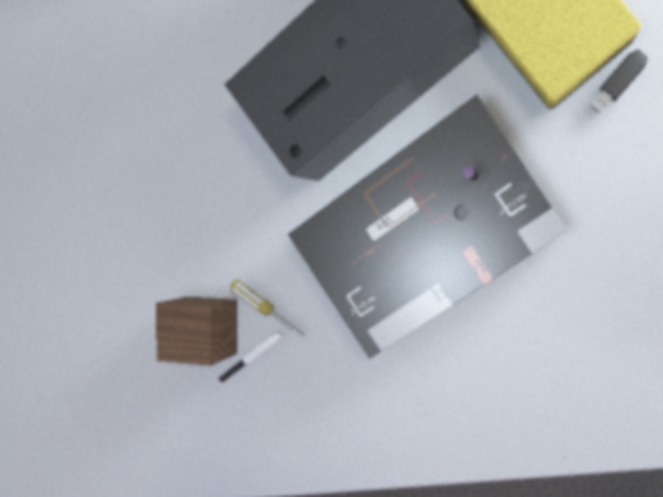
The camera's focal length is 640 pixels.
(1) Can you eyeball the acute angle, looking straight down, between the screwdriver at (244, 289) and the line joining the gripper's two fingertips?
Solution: 34 degrees
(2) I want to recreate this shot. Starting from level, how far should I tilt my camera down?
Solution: 72 degrees
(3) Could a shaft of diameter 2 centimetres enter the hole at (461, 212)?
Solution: no
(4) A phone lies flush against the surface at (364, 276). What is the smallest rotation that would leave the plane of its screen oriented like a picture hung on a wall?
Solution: 90 degrees
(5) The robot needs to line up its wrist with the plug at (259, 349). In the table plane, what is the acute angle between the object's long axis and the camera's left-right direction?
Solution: 38 degrees
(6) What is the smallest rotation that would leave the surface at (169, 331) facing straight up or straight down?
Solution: 0 degrees
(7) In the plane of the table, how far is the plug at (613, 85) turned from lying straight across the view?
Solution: 51 degrees
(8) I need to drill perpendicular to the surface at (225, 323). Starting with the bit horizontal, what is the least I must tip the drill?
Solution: 0 degrees
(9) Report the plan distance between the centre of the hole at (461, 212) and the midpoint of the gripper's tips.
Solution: 8 centimetres
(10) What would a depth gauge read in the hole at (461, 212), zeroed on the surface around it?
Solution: 1 centimetre
